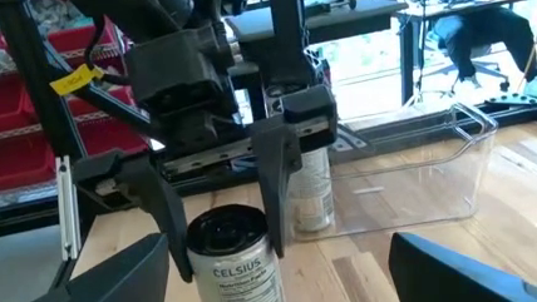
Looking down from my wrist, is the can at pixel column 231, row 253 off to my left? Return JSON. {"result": true}
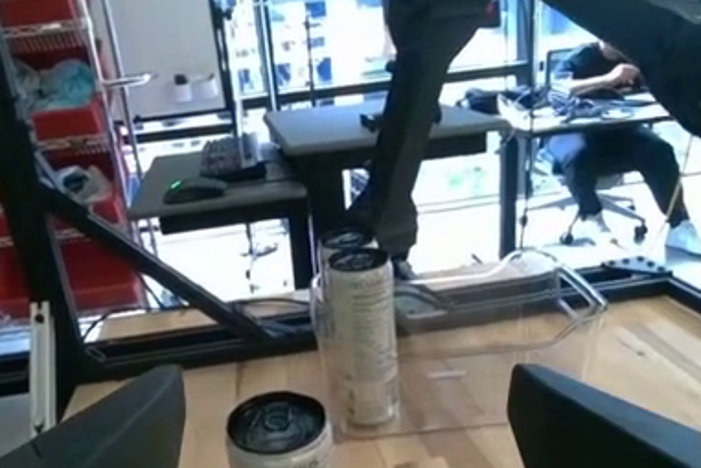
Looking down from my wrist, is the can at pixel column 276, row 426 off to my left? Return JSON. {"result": true}
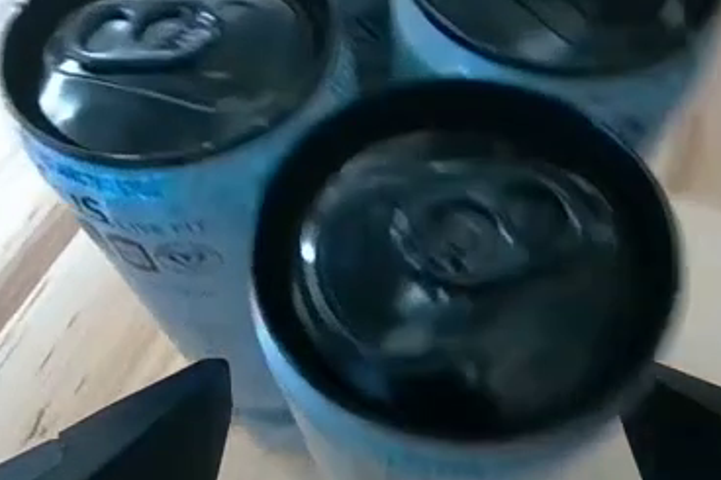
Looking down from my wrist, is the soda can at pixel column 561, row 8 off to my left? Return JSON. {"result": false}
